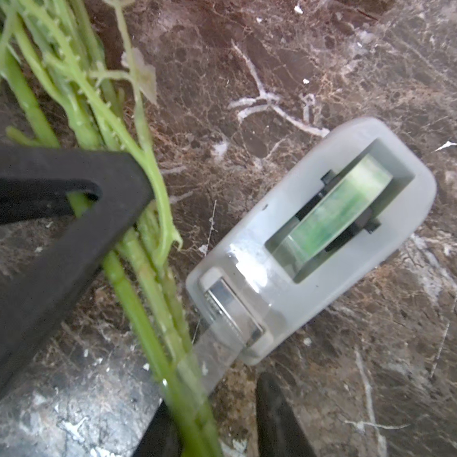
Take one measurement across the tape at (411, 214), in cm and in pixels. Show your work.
Physical size ≈ 5.1 cm
Opposite edges: (250, 211), (334, 300)
Size in pixels = √((334 - 250)² + (300 - 211)²) = 122 px
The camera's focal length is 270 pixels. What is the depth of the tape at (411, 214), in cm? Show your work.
Depth = focal length · physical size / size in pixels = 270 · 5.1 / 122 = 11.3 cm
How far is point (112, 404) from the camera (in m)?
0.132
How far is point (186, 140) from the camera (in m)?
0.165
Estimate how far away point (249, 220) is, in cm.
12.0
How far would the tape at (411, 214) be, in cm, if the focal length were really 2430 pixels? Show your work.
Depth = focal length · physical size / size in pixels = 2430 · 5.1 / 122 = 101.6 cm
